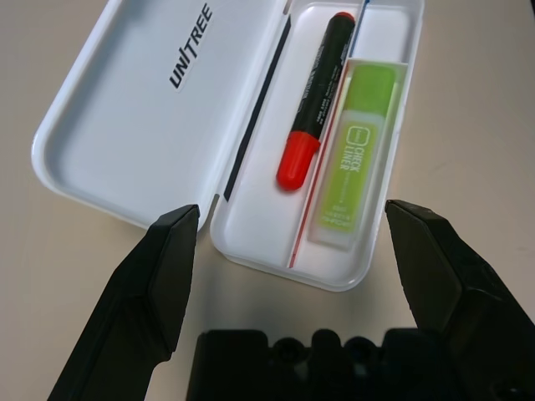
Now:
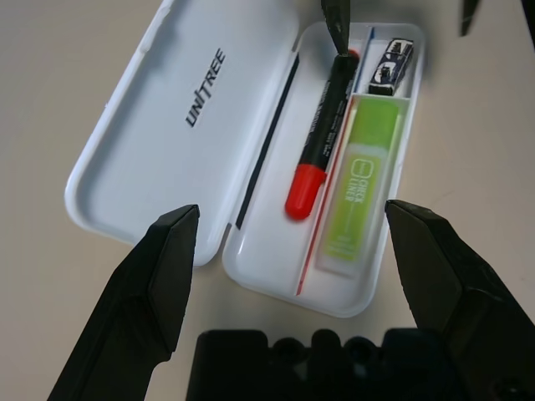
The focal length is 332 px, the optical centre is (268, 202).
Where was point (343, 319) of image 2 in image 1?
[338, 293]
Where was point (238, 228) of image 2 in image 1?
[226, 199]
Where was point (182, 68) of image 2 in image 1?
[165, 20]
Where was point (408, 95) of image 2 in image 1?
[405, 59]
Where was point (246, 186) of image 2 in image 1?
[234, 155]
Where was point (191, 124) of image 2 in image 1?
[176, 85]
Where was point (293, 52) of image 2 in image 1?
[285, 14]
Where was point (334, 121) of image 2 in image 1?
[329, 87]
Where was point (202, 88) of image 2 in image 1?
[187, 46]
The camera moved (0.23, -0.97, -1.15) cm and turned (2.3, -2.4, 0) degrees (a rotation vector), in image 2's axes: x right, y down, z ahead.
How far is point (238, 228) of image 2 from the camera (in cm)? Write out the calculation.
Same point in image 1: (226, 199)
Lens distortion: small
Without the rotation = (226, 199) rotated by (-2.3, 2.4, 0) degrees = (240, 212)
Shift in y = 212 - 228 = -16 px
Pixels from centre = 212 - 202 = 10 px
Depth = (focal length · move down - pixels from centre · move ahead) / shift = (332 · (-0.97) - 10 · (-1.15)) / (-16) = (-322.04 - (-11.5)) / (-16) = -310.54 / (-16) = 19.4 cm
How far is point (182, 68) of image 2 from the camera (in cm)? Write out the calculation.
Same point in image 1: (165, 20)
Lens distortion: small
Without the rotation = (165, 20) rotated by (-2.3, 2.4, 0) degrees = (182, 39)
Shift in y = 39 - 68 = -29 px
Pixels from centre = 39 - 202 = -163 px
Depth = (focal length · move down - pixels from centre · move ahead) / shift = (332 · (-0.97) - (-163) · (-1.15)) / (-29) = (-322.04 - 187.45) / (-29) = -509.49 / (-29) = 17.6 cm
